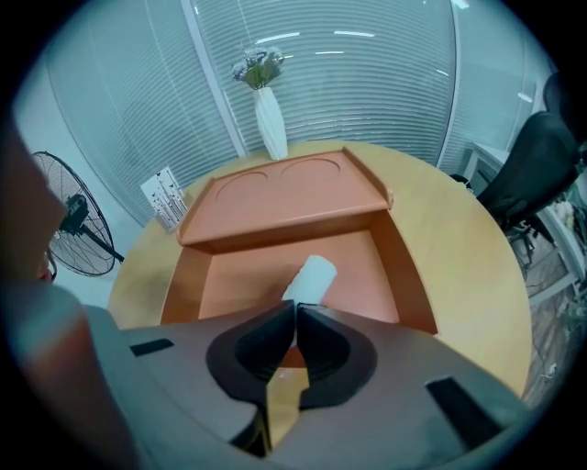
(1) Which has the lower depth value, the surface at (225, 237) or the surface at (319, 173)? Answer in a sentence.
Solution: Pretty sure it's the surface at (225, 237).
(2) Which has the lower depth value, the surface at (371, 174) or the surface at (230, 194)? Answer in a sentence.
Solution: Pretty sure it's the surface at (371, 174).
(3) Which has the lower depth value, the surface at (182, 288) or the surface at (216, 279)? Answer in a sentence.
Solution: Pretty sure it's the surface at (182, 288).
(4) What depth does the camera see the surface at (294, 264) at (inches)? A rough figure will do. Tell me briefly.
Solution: Close to 7 in.
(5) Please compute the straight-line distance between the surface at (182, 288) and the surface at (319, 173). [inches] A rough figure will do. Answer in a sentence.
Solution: I'd say 9 in.
